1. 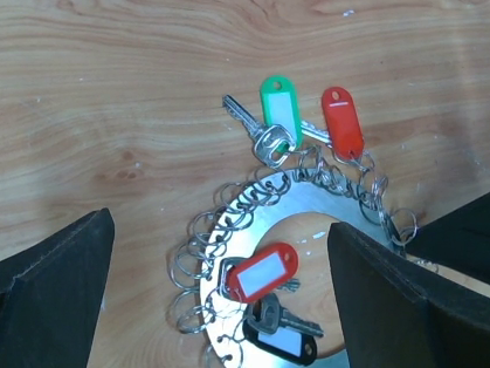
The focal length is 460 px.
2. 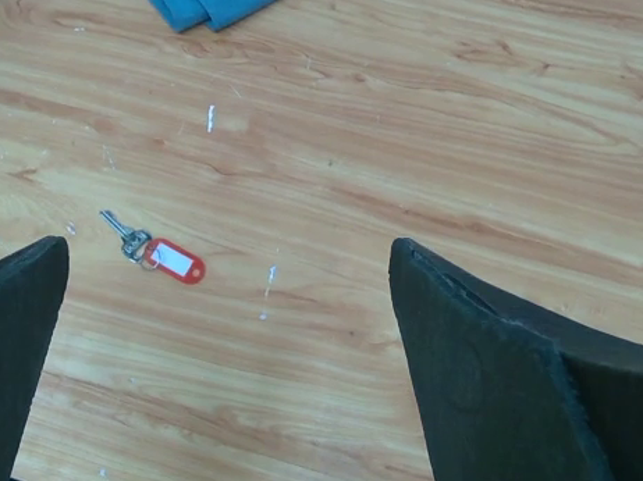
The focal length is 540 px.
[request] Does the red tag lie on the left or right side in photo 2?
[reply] left
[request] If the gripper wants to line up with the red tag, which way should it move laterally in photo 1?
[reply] right
